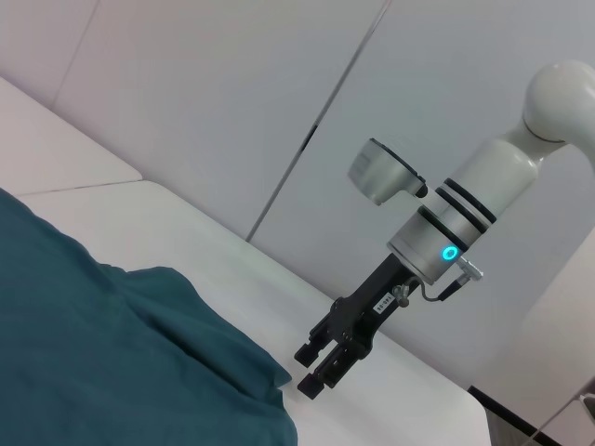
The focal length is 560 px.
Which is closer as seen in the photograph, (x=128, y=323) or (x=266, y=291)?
(x=128, y=323)

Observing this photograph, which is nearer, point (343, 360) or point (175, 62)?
point (343, 360)

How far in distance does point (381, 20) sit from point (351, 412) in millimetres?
496

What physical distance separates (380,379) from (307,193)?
0.926 ft

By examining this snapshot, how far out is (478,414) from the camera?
73.2cm

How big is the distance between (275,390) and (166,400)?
0.381 feet

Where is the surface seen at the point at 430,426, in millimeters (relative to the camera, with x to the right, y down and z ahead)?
(154, 222, 631)

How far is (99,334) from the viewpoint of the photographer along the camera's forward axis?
0.458 meters

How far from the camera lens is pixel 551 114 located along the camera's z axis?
1.529ft

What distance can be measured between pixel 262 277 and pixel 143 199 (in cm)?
19.5

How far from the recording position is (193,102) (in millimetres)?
839

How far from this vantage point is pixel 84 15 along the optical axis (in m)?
0.863

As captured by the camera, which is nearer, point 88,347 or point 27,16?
point 88,347

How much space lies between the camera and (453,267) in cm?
77.8

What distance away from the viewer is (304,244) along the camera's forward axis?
82.8cm

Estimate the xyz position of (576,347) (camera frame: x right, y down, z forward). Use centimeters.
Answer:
(124.6, 53.2, 249.7)

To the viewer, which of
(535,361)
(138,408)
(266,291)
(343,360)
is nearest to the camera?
(138,408)

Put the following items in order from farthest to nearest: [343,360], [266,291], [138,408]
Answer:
[266,291] → [343,360] → [138,408]

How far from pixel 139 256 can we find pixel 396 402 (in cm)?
32.8

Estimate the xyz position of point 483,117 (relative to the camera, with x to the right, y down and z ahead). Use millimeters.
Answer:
(249, -141, 737)

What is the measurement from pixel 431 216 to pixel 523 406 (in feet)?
8.211

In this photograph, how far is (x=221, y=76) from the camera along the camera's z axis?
82.1 centimetres

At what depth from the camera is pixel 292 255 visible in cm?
83.6
